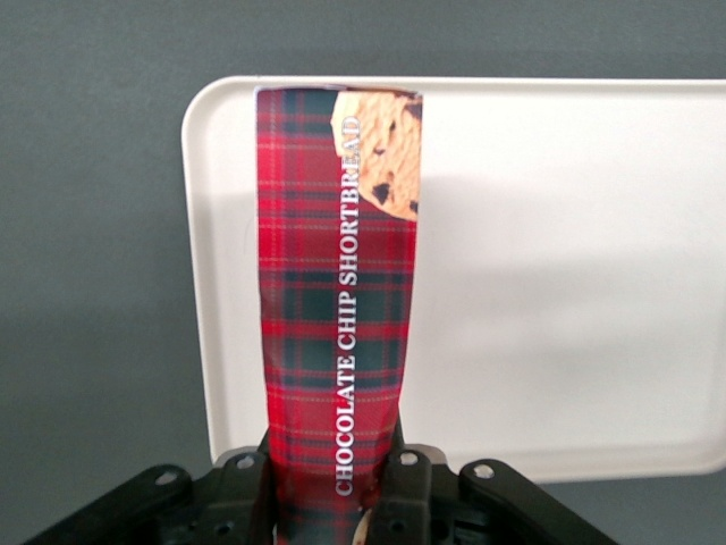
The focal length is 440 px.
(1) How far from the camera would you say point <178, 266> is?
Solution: Approximately 28.3 centimeters.
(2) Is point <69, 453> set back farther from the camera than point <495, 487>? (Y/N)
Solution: Y
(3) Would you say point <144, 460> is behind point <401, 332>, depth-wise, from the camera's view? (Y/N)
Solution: Y
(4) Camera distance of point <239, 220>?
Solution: Close to 27.8 centimeters.
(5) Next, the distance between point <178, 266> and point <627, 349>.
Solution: Looks like 31.9 centimeters.
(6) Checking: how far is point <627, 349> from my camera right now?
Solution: Close to 31.9 centimeters.
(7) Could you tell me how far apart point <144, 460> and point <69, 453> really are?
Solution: Roughly 5.0 centimeters in a straight line.
